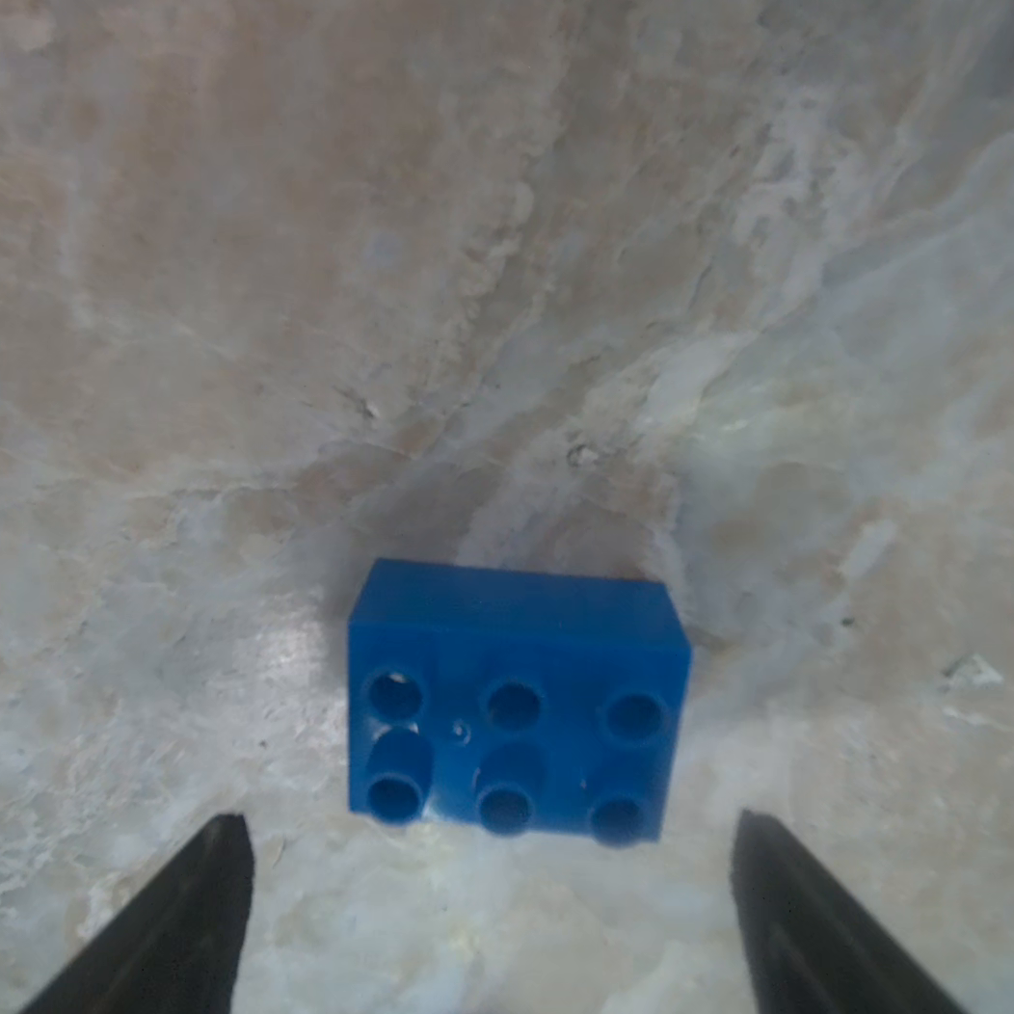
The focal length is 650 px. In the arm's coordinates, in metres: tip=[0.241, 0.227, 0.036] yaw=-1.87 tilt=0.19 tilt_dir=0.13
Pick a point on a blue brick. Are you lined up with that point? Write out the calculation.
Blue brick: at (513, 705)
Going straight down, the gripper lands at: (487, 842)
Gap right in the image ≈ 0.003 m
Gap up in the image ≈ 0.021 m
Image right, in the arm's axes = (cos(yaw), sin(yaw)) = (cos(-1.87), sin(-1.87)) = (-0.295, -0.956)
Image up, in the arm's axes = (-sin(yaw), cos(yaw)) = (0.956, -0.295)
Move = gap right · image right + gap up · image up = 0.003 · (-0.295, -0.956) + 0.021 · (0.956, -0.295) = (0.019, -0.009) m
New position = tip + move = (0.241, 0.227) + (0.019, -0.009) = (0.260, 0.218) m
Length of the move = √(0.019² + (-0.009)²) = 0.021 m
Lined up (within 0.02 m)? 0.021 ≥ 0.02, so no
